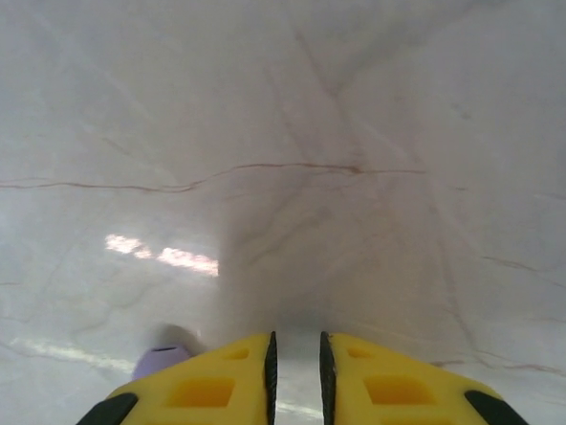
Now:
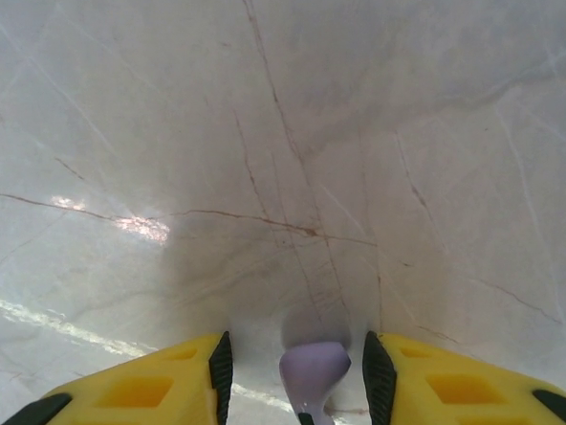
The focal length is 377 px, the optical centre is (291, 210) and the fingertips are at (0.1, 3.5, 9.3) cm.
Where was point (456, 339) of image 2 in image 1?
[530, 266]
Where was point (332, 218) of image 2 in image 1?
[374, 151]
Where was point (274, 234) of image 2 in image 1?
[318, 178]
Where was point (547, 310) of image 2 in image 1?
out of view
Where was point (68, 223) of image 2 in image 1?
[121, 201]
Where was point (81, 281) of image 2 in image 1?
[140, 259]
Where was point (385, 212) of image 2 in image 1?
[428, 134]
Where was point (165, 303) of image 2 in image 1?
[222, 270]
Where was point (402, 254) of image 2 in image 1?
[454, 177]
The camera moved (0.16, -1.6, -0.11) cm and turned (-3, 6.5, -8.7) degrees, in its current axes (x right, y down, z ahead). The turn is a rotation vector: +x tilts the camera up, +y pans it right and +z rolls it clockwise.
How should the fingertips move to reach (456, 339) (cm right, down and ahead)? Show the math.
Match in image 1: (530, 266)
Lens distortion: small
Corrected for the turn = (530, 266) rotated by (3, -6.5, 8.7) degrees = (464, 273)
Parallax in y = 273 − 339 = -66 px
Pixels from centre = 273 − 210 = 63 px
Depth = (focal length × move down − pixels from centre × move ahead) ÷ parallax = (377 × (-1.6) − 63 × (-0.11)) ÷ (-66) = (-603.2 − (-6.93)) ÷ (-66) = -596.27 ÷ (-66) = 9.0 cm
Right of the camera = (x − centre x) × depth ÷ focal length = (456 − 291) × 9.0 ÷ 377 = 3.9 cm
Down from the camera = (y − centre y) × depth ÷ focal length = (339 − 210) × 9.0 ÷ 377 = 3.1 cm
From the fingertips = (right, down, depth) − fingertips = (3.9, 3.1, 9.0) − (0.1, 3.5, 9.3) = (3.8, -0.4, -0.3) cm
If I closed now, would that point be between the fingertips? maybe
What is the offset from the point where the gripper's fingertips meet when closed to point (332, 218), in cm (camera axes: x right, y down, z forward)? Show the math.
Match in image 1: (374, 151)
Lens distortion: small
Corrected for the turn = (374, 151) rotated by (3, -6.5, 8.7) degrees = (340, 142)
Parallax in y = 142 − 218 = -76 px
Pixels from centre = 142 − 210 = -68 px
Depth = (focal length × move down − pixels from centre × move ahead) ÷ parallax = (377 × (-1.6) − (-68) × (-0.11)) ÷ (-76) = (-603.2 − 7.48) ÷ (-76) = -610.68 ÷ (-76) = 8.0 cm
Right of the camera = (x − centre x) × depth ÷ focal length = (332 − 291) × 8.0 ÷ 377 = 0.9 cm
Down from the camera = (y − centre y) × depth ÷ focal length = (218 − 210) × 8.0 ÷ 377 = 0.2 cm
From the fingertips = (right, down, depth) − fingertips = (0.9, 0.2, 8.0) − (0.1, 3.5, 9.3) = (0.8, -3.3, -1.3) cm
If I closed now, would that point be between the fingertips? no
